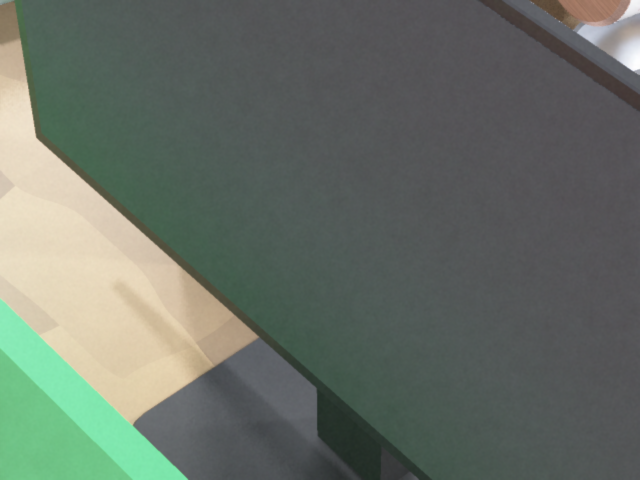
What's the range from the camera to point x=198, y=477?
1) 526.7 centimeters
2) 243.7 centimeters
3) 112.7 centimeters
-> 3
What's the range from the camera to point x=535, y=11?
1) 16.3 centimeters
2) 76.7 centimeters
3) 7.5 centimeters
4) 35.3 centimeters
-> 2
What's the range from the camera to point x=445, y=466?
1) 101.5 centimeters
2) 445.7 centimeters
3) 934.1 centimeters
4) 212.7 centimeters
-> 1
